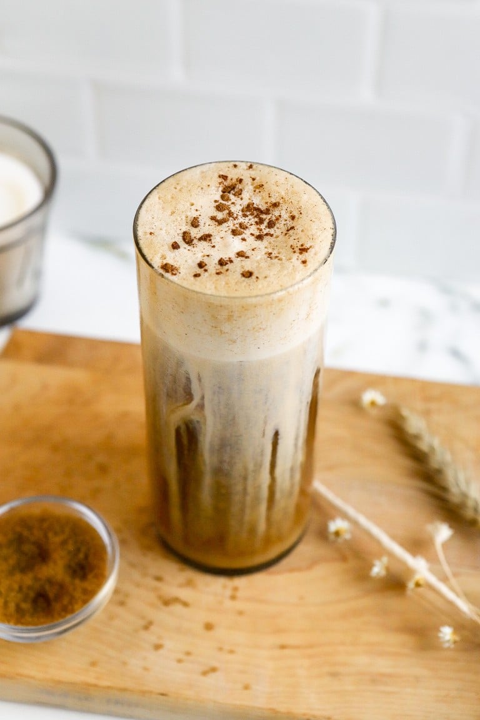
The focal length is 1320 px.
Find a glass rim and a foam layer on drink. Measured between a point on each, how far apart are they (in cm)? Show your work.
Glass rim: pixel (235, 297), depth ≈ 41.5 cm
Foam layer on drink: pixel (234, 228), depth ≈ 43.7 cm
Difference across the image ≈ 2.4 cm
Depth difference = 43.7 - 41.5 = 2.2 cm
Total distance = sqrt(difference across the image^2 + depth difference^2) = sqrt(2.4^2 + 2.2^2) = 3.3 cm
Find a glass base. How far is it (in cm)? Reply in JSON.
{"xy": [231, 570], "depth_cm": 51.6}
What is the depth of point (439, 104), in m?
0.620
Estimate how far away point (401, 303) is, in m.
0.685
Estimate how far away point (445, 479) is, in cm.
53.9
